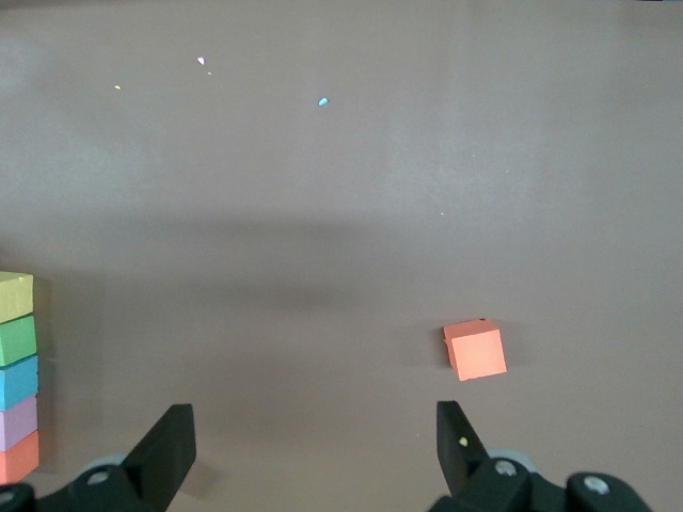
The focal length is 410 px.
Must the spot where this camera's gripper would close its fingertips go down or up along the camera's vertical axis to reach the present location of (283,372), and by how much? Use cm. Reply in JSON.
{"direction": "down", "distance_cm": 11.2}

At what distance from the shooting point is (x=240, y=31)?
1.803 feet

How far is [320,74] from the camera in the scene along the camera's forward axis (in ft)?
1.806

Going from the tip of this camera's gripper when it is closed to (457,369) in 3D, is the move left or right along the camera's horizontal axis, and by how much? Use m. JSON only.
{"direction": "right", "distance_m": 0.158}

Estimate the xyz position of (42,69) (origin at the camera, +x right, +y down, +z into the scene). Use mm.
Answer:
(-425, -265, 576)

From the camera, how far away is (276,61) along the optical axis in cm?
55.2

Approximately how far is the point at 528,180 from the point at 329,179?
0.881 feet

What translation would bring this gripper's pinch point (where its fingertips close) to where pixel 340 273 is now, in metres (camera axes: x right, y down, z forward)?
(0.006, -0.037, 0.423)

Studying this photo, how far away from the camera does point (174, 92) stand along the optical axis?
1.862 ft

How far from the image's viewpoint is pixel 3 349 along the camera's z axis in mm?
578

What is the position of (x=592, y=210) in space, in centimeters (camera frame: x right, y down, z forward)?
(33.4, -6.3, 55.0)

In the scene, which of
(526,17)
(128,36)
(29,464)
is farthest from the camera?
(29,464)

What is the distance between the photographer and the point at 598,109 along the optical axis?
53.2cm

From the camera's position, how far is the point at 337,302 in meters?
0.593

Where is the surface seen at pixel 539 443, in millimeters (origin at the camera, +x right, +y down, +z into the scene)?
(287, 272, 600)

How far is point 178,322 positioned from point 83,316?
0.151 meters

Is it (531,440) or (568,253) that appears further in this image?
(531,440)

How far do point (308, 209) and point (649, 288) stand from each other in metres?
0.479

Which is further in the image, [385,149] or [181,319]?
[181,319]

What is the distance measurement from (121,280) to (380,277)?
385 mm

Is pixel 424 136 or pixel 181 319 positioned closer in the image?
pixel 424 136

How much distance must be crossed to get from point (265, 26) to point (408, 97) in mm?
213

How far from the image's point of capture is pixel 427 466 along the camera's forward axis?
2.028 ft

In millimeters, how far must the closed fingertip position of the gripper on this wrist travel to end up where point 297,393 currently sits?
478

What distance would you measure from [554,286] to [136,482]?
1.884 feet

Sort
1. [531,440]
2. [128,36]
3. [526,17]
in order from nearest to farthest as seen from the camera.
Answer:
[526,17], [128,36], [531,440]

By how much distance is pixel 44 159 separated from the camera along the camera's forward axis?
594 millimetres
